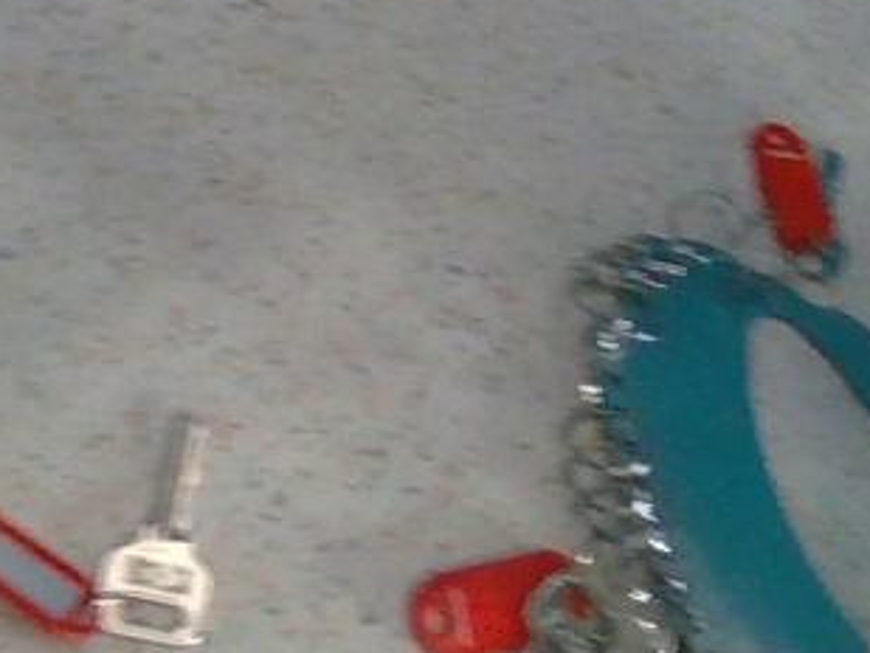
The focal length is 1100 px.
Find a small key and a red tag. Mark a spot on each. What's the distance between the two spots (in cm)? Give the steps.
Small key: pixel (150, 584), depth ≈ 24.7 cm
Red tag: pixel (789, 173), depth ≈ 35.6 cm
Offset across the image ≈ 21.9 cm
Depth offset = 35.6 - 24.7 = 10.9 cm
Total distance = √(offset across the image² + depth offset²) = √(21.9² + 10.9²) = 24.5 cm
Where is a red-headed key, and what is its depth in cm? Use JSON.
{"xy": [463, 609], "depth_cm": 26.6}
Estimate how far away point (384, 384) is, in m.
0.29
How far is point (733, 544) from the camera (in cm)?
29.3
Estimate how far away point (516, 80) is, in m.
0.34
